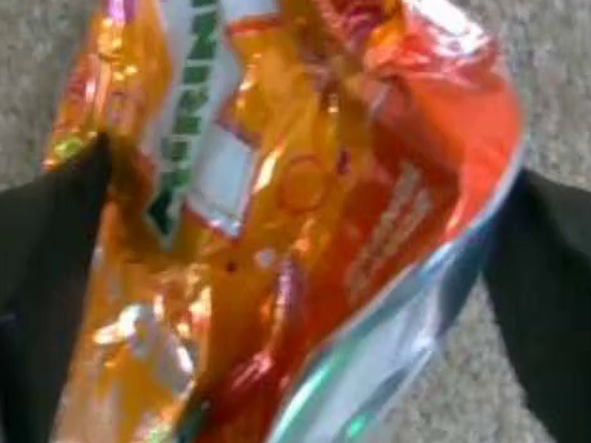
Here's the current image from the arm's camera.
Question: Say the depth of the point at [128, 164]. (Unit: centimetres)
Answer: That's 11.3 centimetres.

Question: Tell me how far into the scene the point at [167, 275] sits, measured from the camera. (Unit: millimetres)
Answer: Around 108 millimetres.

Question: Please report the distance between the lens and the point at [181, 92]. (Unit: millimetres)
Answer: That's 109 millimetres.

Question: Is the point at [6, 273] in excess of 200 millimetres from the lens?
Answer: no

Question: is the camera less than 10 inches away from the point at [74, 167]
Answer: yes

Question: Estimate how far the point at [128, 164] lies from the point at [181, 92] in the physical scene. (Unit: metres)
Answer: Somewhere around 0.015 metres.

